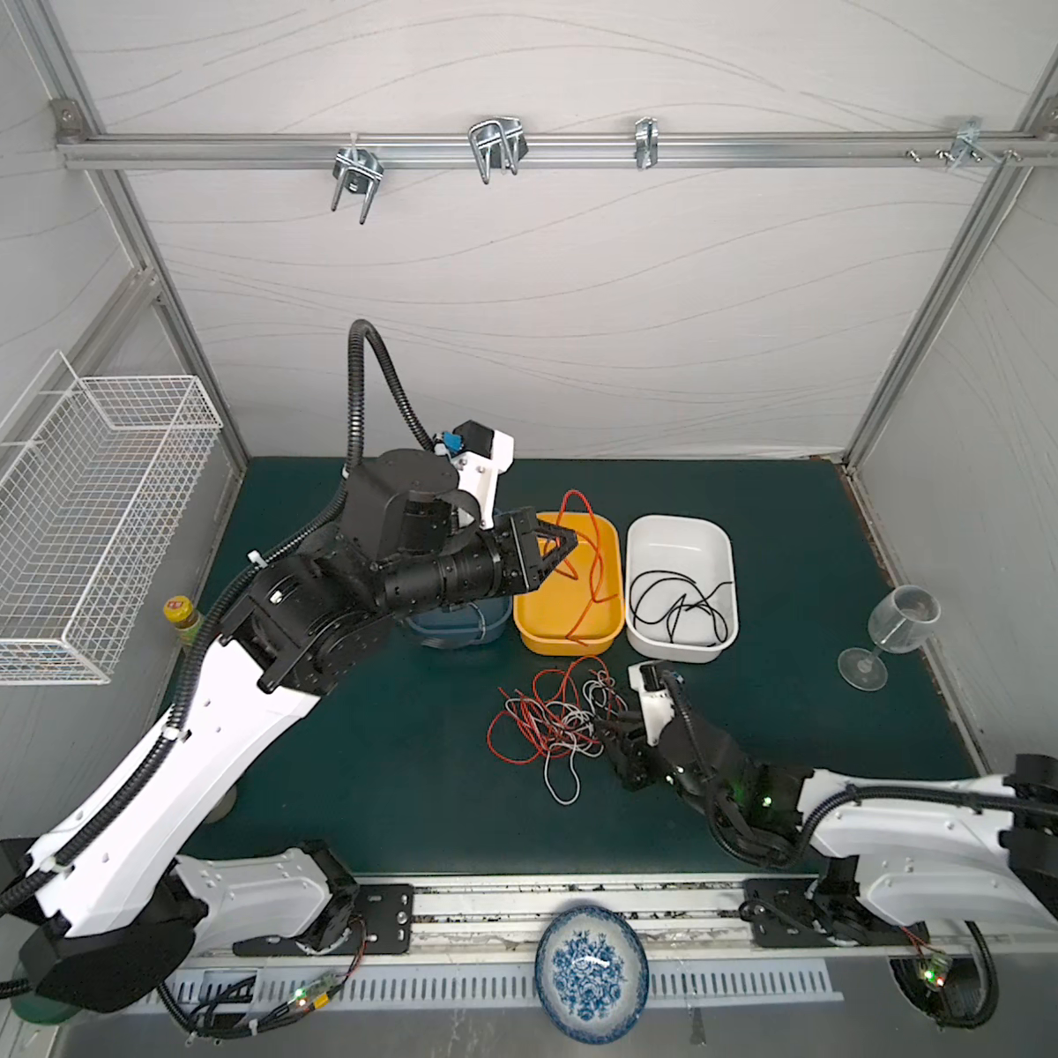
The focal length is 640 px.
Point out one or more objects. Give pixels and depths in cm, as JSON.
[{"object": "black cable", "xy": [711, 609], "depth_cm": 102.3}, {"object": "metal crossbar rail", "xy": [336, 152], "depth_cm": 78.7}, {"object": "blue white patterned plate", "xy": [592, 967], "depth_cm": 71.2}, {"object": "white plastic bin", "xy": [681, 584], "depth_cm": 106.7}, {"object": "white wire basket", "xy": [30, 567], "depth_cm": 68.5}]
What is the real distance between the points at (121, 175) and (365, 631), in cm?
81.2
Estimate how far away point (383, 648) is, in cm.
41.6
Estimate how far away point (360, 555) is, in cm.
42.6
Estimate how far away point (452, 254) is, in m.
0.947
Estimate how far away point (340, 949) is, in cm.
72.4
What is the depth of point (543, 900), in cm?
78.2
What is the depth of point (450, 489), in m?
0.430
